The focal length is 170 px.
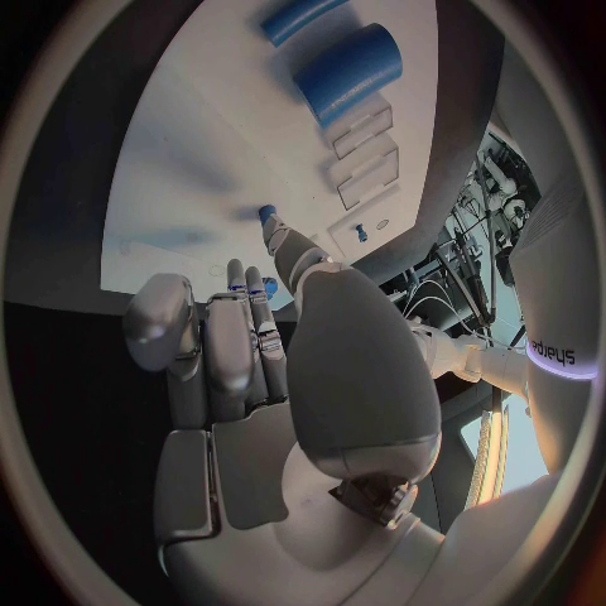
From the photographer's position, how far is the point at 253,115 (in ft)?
0.278

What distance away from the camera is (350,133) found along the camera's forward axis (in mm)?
107

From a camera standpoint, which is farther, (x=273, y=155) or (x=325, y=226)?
(x=325, y=226)

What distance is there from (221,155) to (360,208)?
178mm

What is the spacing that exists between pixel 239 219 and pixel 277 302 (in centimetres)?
26.3

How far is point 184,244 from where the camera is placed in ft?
0.504

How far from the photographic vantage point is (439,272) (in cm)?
122.9

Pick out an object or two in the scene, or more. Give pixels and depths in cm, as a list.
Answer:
- board [191,166]: 9.5 cm

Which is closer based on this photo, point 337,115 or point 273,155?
point 337,115

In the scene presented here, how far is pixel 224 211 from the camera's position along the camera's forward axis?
5.65 inches

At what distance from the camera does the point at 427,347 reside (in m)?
0.325

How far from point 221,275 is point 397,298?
1596 millimetres

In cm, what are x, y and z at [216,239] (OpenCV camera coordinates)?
(-9.0, -5.5, 16.9)

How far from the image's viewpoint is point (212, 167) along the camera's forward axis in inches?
4.09

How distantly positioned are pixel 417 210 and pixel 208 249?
353mm

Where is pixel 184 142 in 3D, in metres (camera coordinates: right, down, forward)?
(-0.076, -0.085, 0.078)

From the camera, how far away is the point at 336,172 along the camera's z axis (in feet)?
0.462

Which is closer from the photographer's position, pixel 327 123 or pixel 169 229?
pixel 327 123
